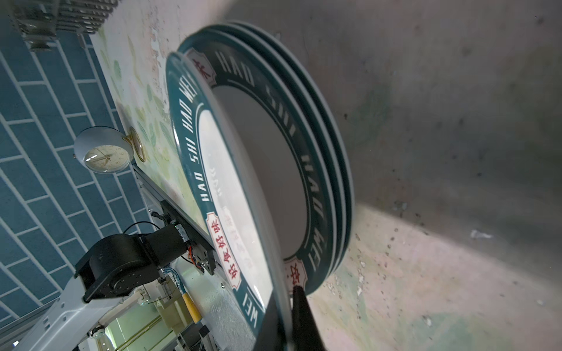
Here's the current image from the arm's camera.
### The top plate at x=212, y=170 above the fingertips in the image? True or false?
True.

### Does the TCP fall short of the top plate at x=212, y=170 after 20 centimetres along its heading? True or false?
false

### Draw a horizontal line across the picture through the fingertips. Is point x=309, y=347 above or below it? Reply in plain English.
In the picture, point x=309, y=347 is below the fingertips.

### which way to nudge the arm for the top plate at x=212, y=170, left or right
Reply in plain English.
To reach the top plate at x=212, y=170, the hand has to go left.

